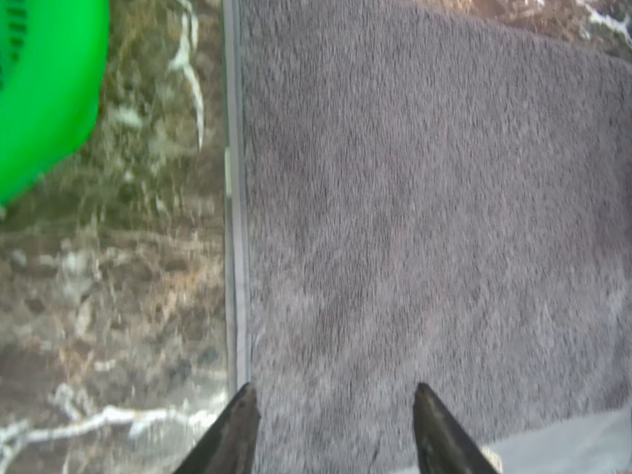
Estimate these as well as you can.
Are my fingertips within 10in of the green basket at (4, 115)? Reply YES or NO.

YES

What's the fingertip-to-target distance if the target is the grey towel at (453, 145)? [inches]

approximately 8.0in

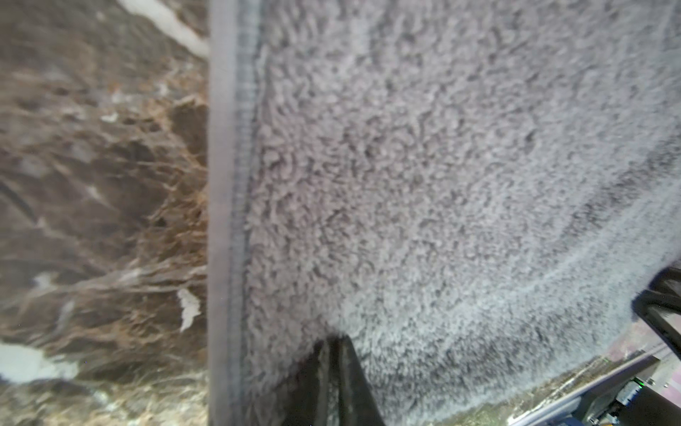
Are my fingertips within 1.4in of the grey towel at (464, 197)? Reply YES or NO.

NO

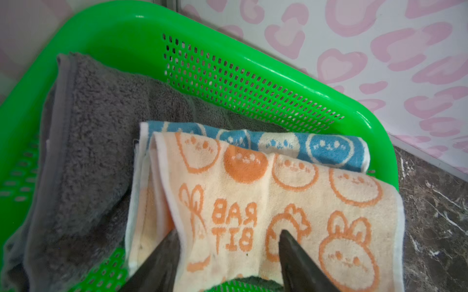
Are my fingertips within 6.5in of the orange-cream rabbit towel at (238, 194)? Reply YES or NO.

YES

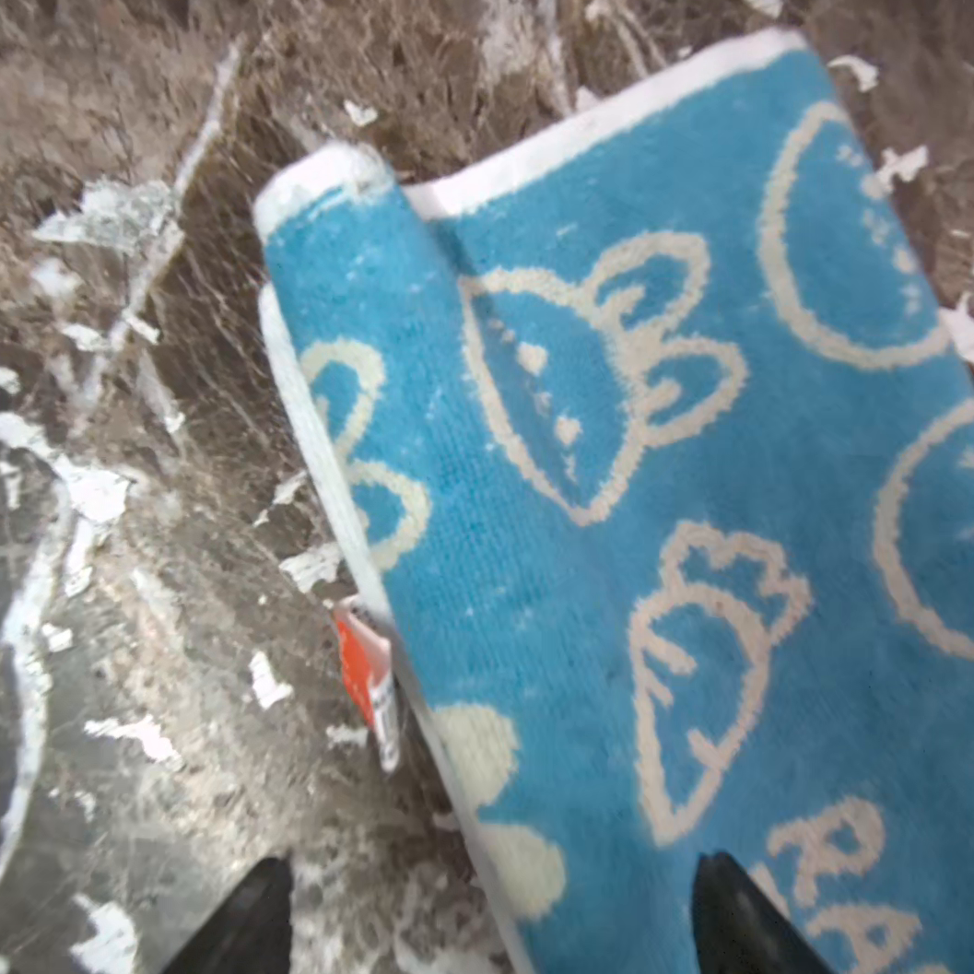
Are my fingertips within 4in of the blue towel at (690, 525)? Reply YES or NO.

YES

